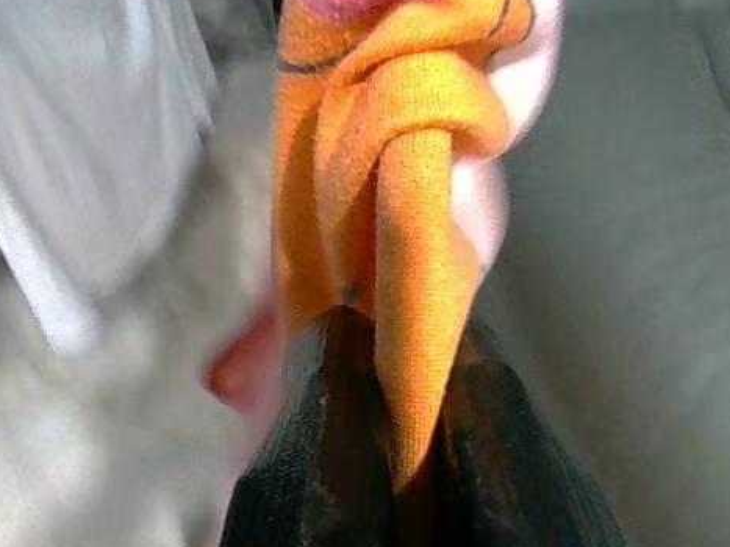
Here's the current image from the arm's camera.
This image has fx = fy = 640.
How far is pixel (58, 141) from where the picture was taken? about 72.2 cm
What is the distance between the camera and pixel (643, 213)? about 46.5 cm
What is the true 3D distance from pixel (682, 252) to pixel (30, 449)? about 74.4 cm
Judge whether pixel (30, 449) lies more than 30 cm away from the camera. yep
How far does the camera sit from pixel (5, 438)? about 76.4 cm
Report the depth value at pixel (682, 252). about 44.6 cm
